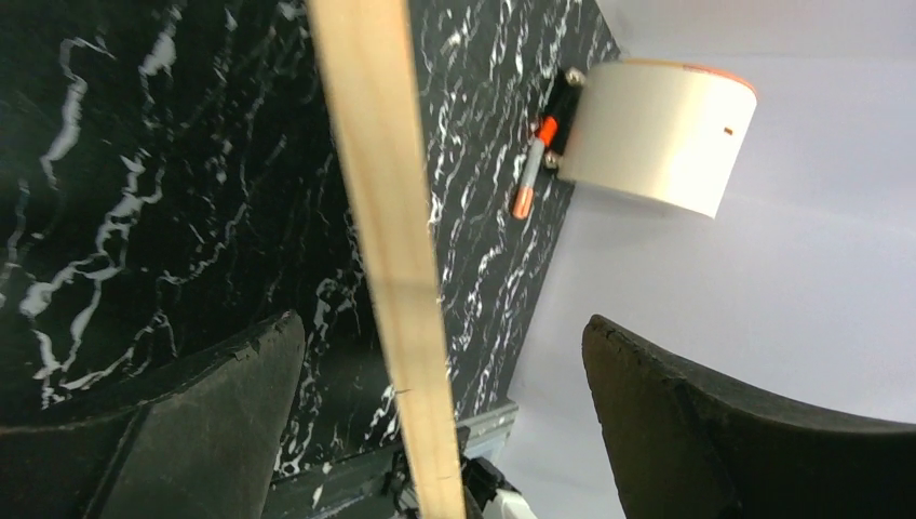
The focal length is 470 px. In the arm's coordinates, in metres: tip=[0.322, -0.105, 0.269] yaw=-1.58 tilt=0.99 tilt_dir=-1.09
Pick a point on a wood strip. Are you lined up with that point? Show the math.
Wood strip: pixel (376, 116)
Spot straight below the gripper: (418, 309)
Offset right in the image ≈ -0.008 m
Offset up in the image ≈ 0.063 m
Image right, in the arm's axes = (cos(yaw), sin(yaw)) = (cos(-1.58), sin(-1.58)) = (-0.009, -1.000)
Image up, in the arm's axes = (-sin(yaw), cos(yaw)) = (1.000, -0.009)
Move = offset right × image right + offset up × image up = -0.008 × (-0.009, -1.000) + 0.063 × (1.000, -0.009) = (0.063, 0.007) m
New position = tip + move = (0.322, -0.105) + (0.063, 0.007) = (0.385, -0.098) m
Distance to move = √(0.063² + 0.007²) = 0.063 m
Lined up (within 0.02 m)? 0.063 ≥ 0.02, so no
